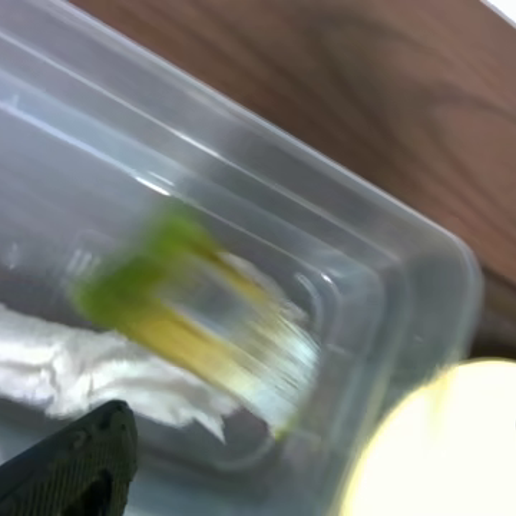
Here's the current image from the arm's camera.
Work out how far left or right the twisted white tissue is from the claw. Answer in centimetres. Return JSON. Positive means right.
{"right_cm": -10.6}
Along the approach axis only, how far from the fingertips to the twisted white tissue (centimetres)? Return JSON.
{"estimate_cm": 7.0}
